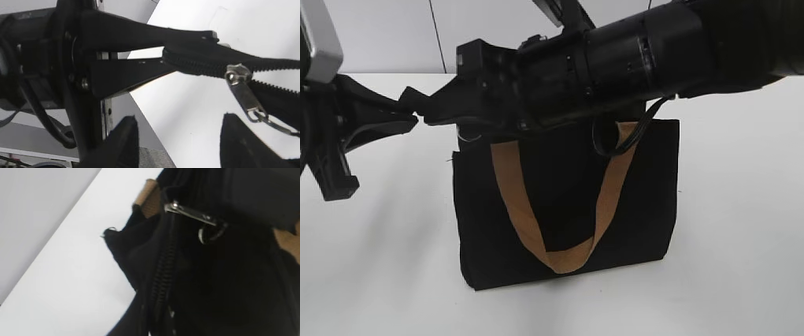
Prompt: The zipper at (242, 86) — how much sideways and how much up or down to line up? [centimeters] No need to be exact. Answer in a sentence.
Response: To face the zipper at (242, 86) head-on, the hand should translate 3 cm right and 2 cm up.

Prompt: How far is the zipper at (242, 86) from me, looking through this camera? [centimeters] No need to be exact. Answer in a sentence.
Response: The distance between the camera and the zipper at (242, 86) comes out to 13 cm.

